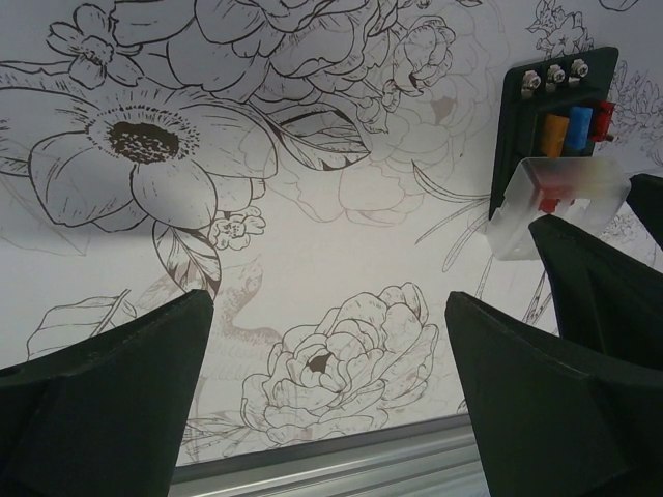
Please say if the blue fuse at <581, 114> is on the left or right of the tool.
I'd say right.
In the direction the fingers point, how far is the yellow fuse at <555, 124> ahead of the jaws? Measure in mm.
84 millimetres in the pointing direction.
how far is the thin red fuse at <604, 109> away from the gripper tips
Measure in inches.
Around 6.6 inches to the thin red fuse at <604, 109>.
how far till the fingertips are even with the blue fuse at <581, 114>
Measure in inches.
Around 3.4 inches forward.
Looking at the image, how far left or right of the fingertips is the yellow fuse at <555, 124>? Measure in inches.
4.4 inches to the right, roughly.
